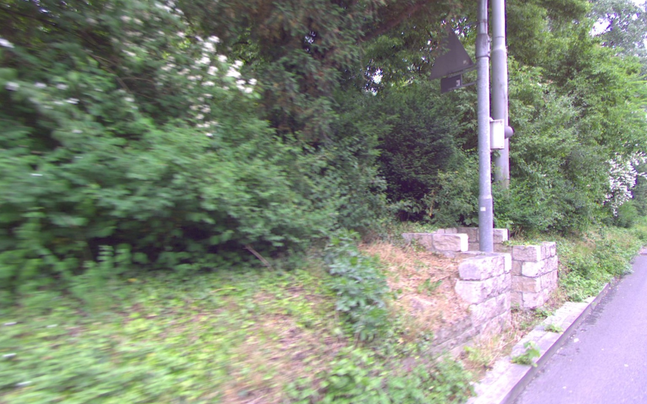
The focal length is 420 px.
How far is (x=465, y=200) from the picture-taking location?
24.3ft

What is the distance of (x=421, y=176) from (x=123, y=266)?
5.44 meters

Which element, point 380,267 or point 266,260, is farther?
point 380,267

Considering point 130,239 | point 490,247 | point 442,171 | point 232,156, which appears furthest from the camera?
point 442,171

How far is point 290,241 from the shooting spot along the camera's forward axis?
4365 mm

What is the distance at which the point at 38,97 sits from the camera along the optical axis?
2.46 metres

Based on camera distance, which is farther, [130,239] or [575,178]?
[575,178]

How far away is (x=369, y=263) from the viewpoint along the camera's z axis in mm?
4609

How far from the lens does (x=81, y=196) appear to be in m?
2.54

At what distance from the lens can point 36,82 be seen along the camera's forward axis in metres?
2.57

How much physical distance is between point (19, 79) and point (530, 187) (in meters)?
8.51

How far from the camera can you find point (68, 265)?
8.39 ft

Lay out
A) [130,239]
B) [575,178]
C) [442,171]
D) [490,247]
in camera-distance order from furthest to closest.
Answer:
1. [575,178]
2. [442,171]
3. [490,247]
4. [130,239]

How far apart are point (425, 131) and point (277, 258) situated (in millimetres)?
4662

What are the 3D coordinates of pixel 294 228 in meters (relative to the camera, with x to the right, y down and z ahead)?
(-0.27, 0.23, 3.80)

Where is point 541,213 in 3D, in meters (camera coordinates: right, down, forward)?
(4.88, 0.26, 9.52)

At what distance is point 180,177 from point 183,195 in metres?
0.14

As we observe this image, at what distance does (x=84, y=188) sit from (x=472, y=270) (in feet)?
12.9

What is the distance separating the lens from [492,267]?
4.88 m

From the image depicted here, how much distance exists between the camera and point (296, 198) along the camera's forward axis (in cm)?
407

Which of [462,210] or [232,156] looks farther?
[462,210]

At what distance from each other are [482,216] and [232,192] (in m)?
4.13

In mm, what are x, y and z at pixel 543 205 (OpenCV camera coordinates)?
(4540, 75, 8772)
